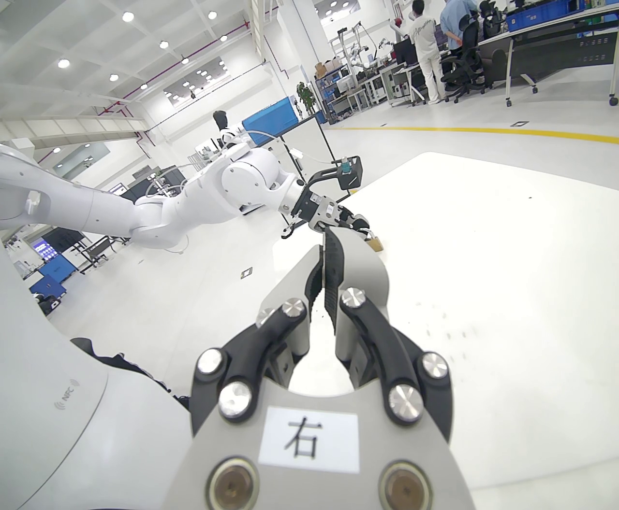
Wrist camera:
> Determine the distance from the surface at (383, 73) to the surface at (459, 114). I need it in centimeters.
263.1 cm
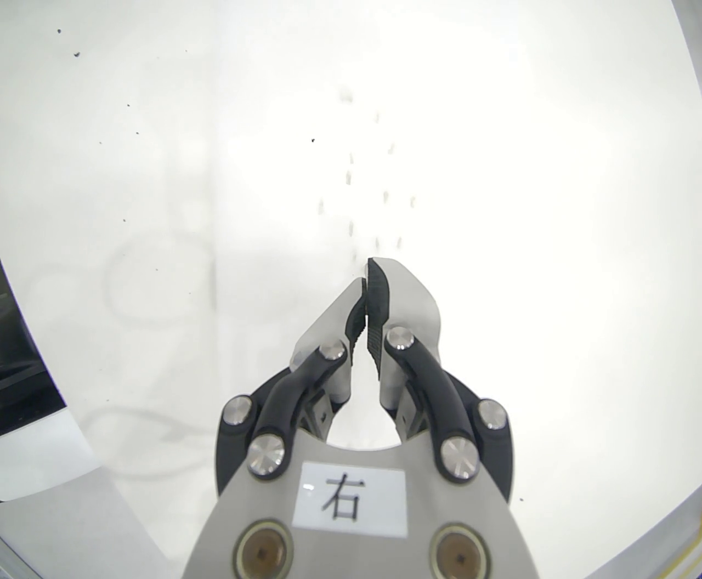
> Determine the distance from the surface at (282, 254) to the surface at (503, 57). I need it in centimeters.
20.0 cm
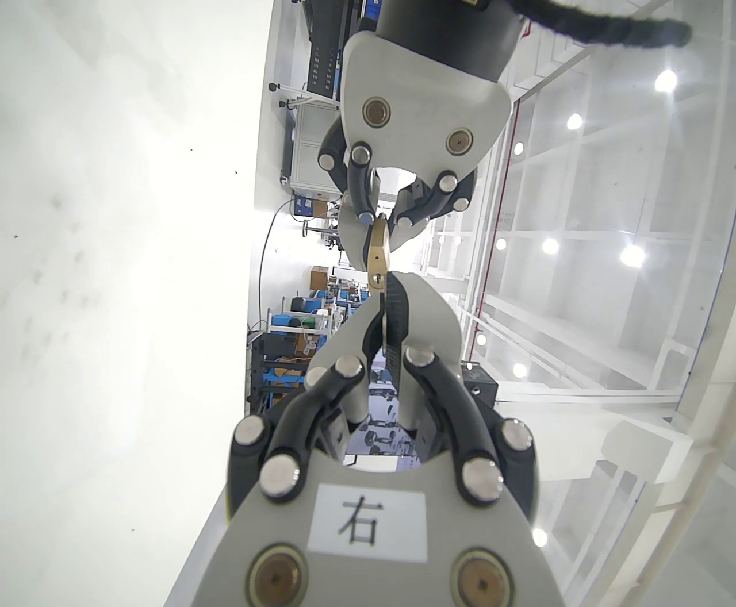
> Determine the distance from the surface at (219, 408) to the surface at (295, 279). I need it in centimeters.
430.0 cm
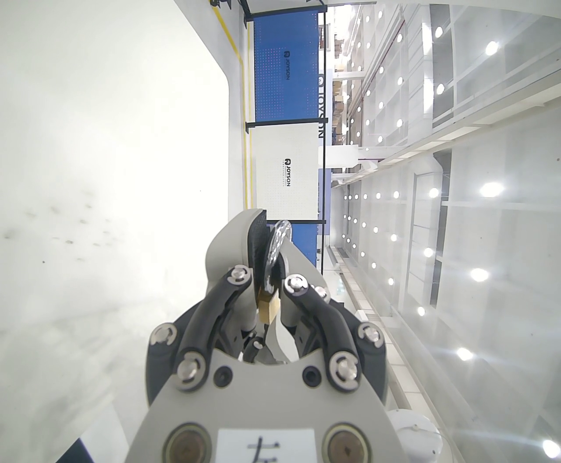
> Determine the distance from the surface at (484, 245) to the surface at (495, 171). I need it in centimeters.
179.8 cm
